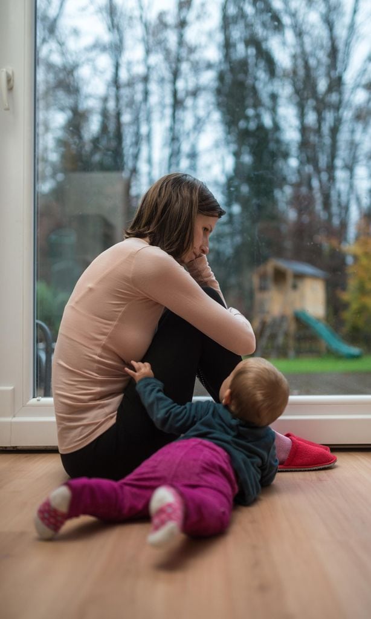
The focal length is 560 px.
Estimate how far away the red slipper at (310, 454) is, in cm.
160.4
